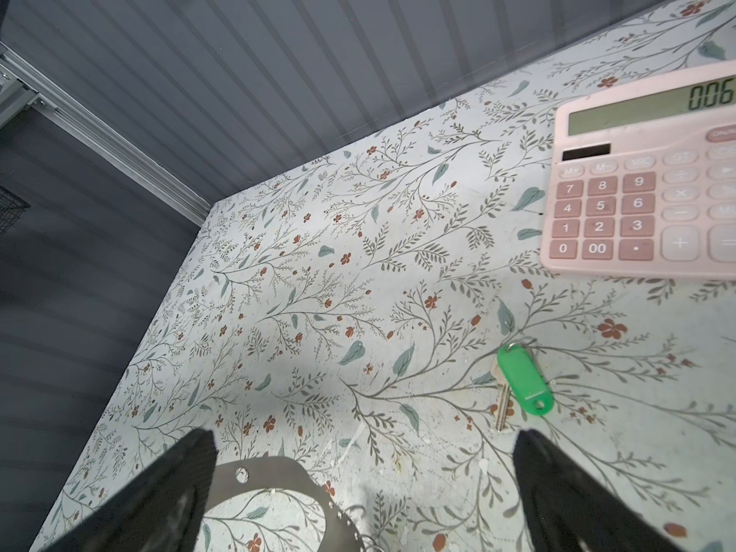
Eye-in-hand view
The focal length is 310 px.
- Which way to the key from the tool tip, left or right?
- right
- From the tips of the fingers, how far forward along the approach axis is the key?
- roughly 98 millimeters
